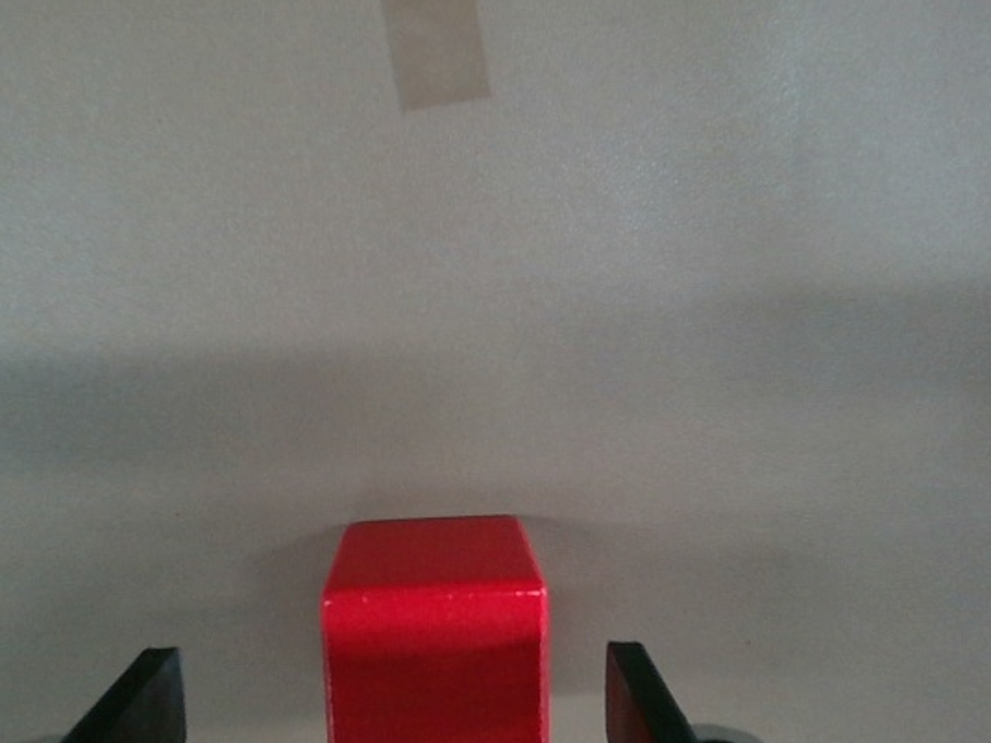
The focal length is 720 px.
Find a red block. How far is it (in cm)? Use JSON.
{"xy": [435, 603], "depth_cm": 15.5}
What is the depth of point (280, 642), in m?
0.201
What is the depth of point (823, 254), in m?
0.191
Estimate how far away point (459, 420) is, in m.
0.194
